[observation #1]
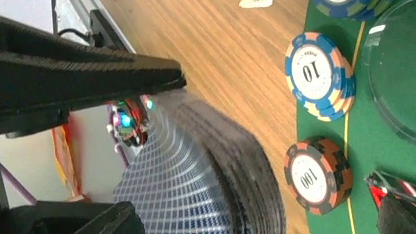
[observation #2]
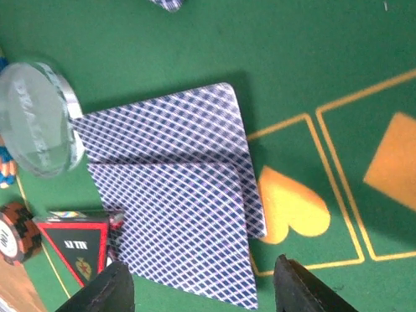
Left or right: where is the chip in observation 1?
Right
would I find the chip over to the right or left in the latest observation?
Left
